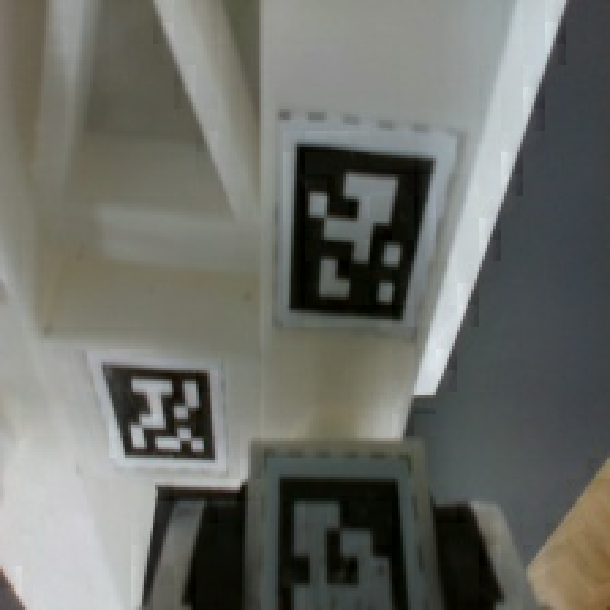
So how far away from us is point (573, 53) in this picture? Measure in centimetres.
Looks like 16.1 centimetres.
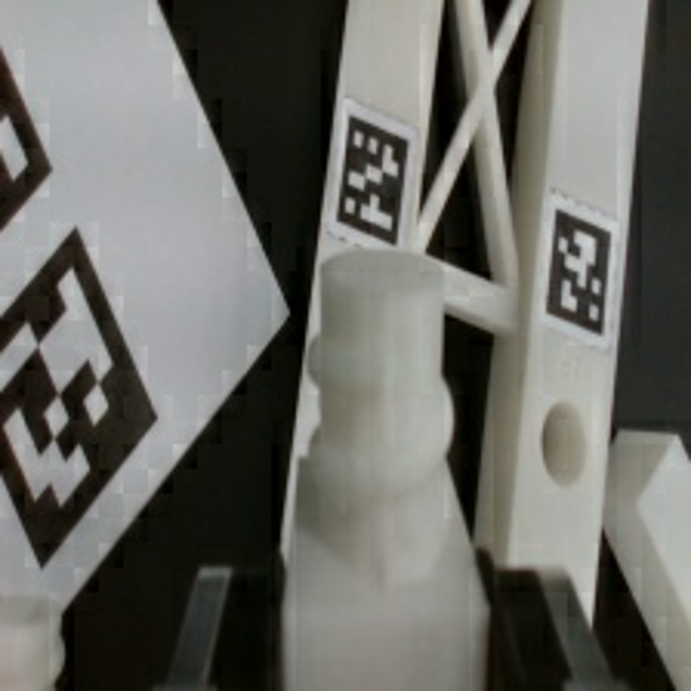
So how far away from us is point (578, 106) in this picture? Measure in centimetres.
Looks like 16.4 centimetres.
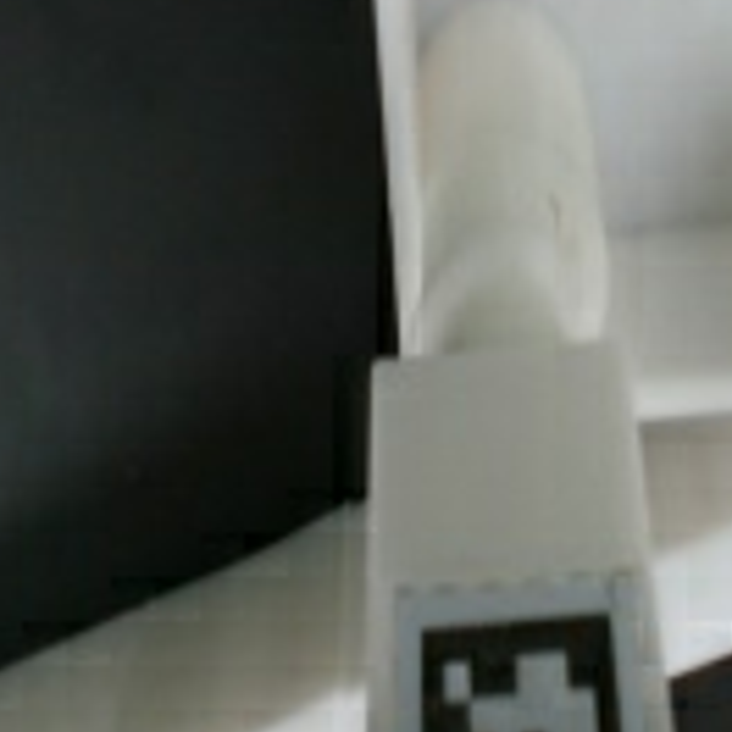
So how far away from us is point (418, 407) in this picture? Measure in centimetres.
Looks like 8.7 centimetres.
